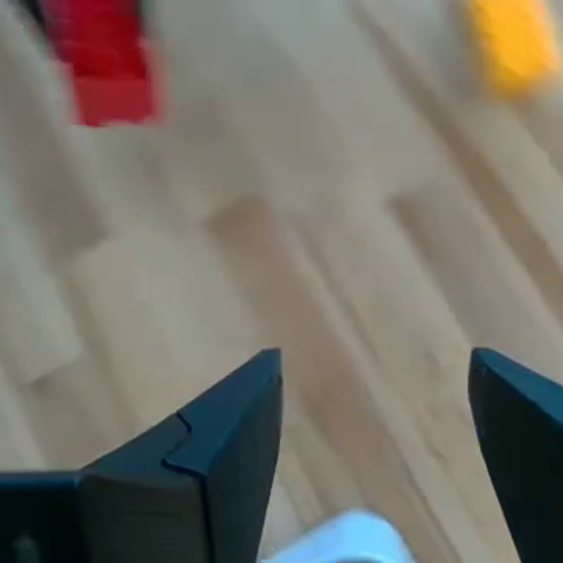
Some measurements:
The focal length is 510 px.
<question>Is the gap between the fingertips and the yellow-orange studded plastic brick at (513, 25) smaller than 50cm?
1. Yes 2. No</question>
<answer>1. Yes</answer>
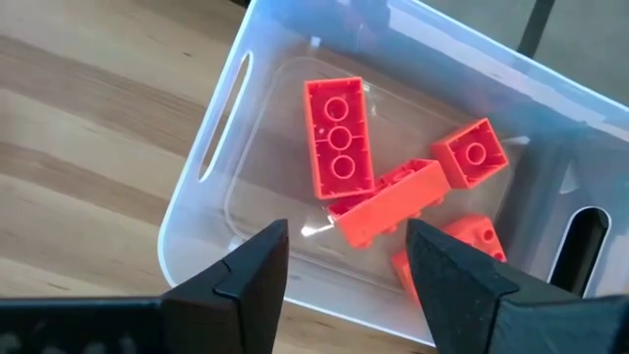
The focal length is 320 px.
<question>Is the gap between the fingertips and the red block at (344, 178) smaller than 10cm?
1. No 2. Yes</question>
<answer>2. Yes</answer>
